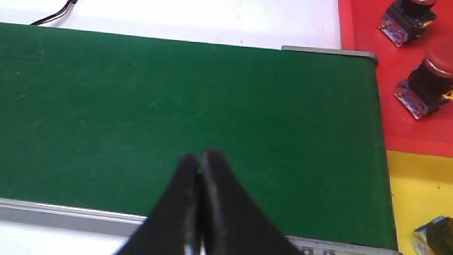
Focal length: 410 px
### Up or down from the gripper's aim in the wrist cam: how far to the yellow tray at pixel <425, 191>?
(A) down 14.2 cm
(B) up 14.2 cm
A

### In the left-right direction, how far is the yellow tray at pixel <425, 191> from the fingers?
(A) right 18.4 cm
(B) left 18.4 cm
A

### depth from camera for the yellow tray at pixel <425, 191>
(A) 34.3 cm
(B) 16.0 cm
A

